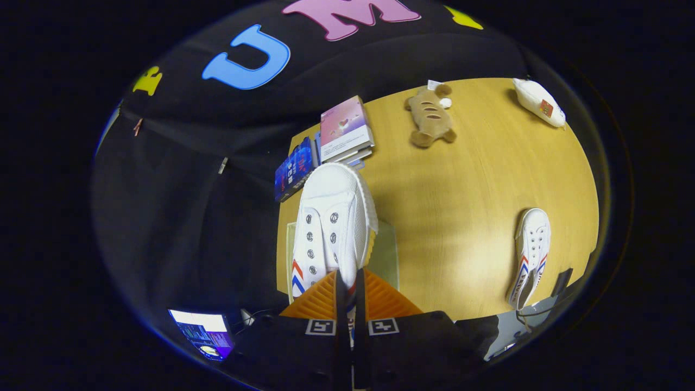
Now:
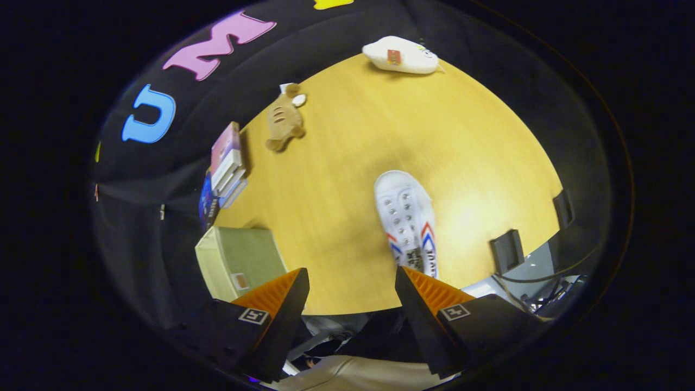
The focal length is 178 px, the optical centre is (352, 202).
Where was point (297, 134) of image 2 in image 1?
[448, 138]
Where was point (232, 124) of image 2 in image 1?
[357, 98]
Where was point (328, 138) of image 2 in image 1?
[481, 154]
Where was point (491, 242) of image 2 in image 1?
[559, 274]
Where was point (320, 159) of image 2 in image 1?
[471, 172]
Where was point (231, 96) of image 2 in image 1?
[356, 70]
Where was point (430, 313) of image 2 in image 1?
on the gripper
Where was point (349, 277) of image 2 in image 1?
[467, 289]
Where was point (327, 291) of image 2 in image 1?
[435, 300]
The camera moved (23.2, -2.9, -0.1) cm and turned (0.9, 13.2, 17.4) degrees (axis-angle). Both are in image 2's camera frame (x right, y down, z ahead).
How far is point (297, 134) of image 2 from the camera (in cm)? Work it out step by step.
Match in image 1: (448, 138)
Lens distortion: too large to triangulate
Depth ≈ 42.2 cm
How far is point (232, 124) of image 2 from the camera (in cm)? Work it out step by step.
Match in image 1: (357, 98)
Lens distortion: too large to triangulate
Depth ≈ 49.0 cm
